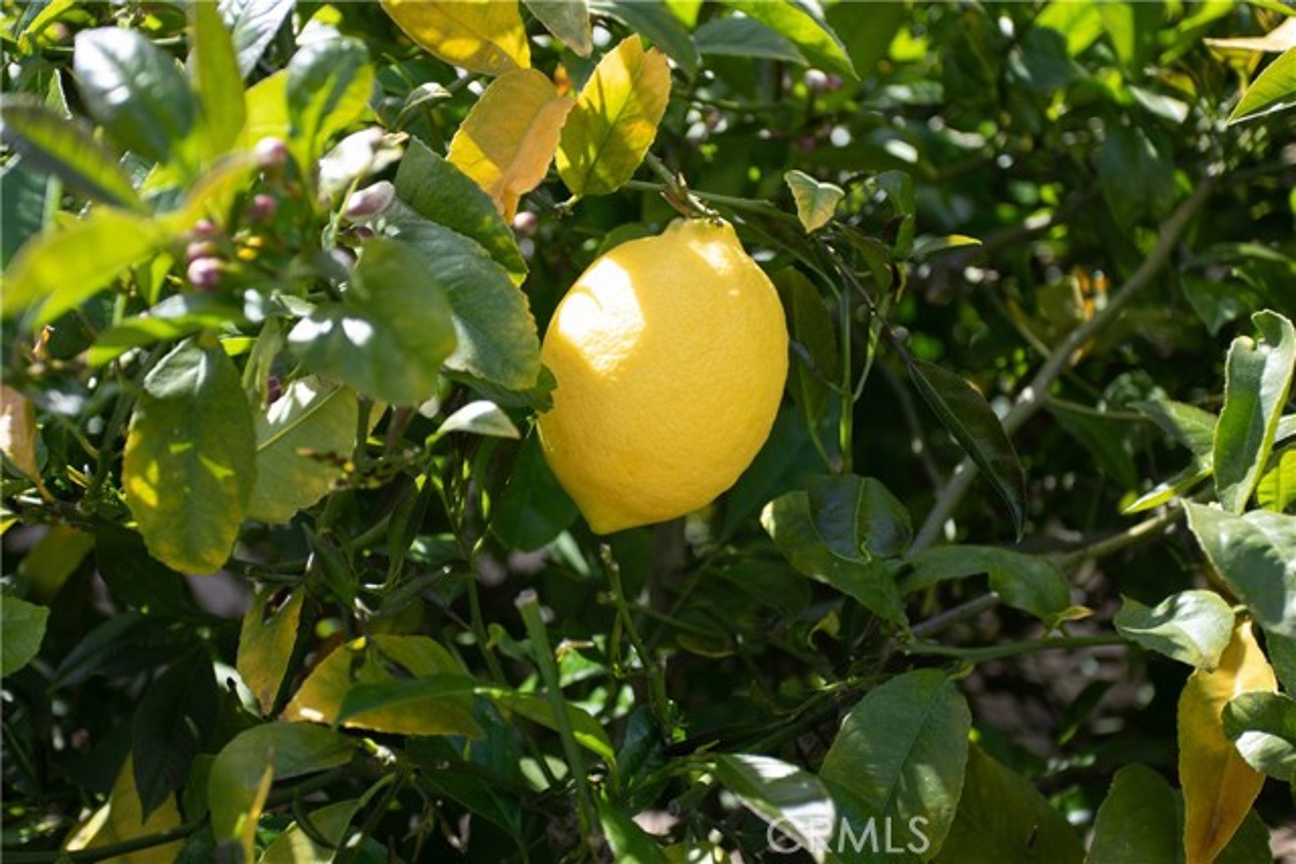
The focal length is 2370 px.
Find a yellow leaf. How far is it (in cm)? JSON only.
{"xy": [614, 120], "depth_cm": 67.4}
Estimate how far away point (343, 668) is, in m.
0.673
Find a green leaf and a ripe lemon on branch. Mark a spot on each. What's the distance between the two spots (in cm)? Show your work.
Green leaf: at (191, 458), depth ≈ 59.7 cm
Ripe lemon on branch: at (661, 377), depth ≈ 65.5 cm
Gap across the image ≈ 12.1 cm
Depth gap = 65.5 − 59.7 = 5.8 cm
Distance = √(gap across the image² + depth gap²) = √(12.1² + 5.8²) = 13.4 cm
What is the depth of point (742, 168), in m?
0.883
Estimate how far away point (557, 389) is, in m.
0.663
